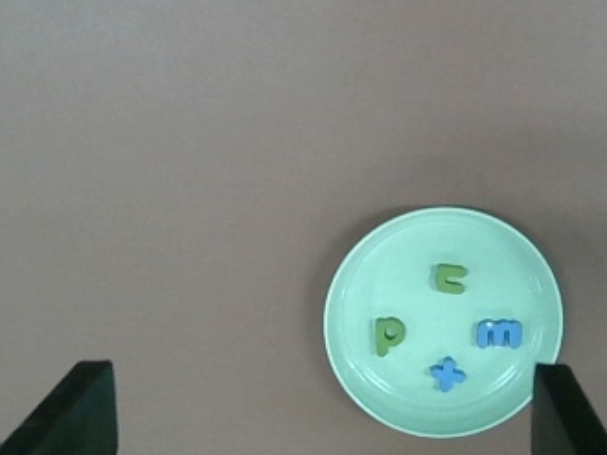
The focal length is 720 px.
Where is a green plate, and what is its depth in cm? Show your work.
Location: (372, 275)
Edge pixels: (377, 421), (503, 224)
Span in the image = sqrt((503 - 377)^2 + (421 - 224)^2) = 234 px
Physical span ≈ 19.8 cm
Depth = focal length * physical span / span in the image = 720 * 19.8 / 234 = 60.9 cm
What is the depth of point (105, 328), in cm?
61.5
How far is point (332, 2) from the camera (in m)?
0.593
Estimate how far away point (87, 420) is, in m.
0.136
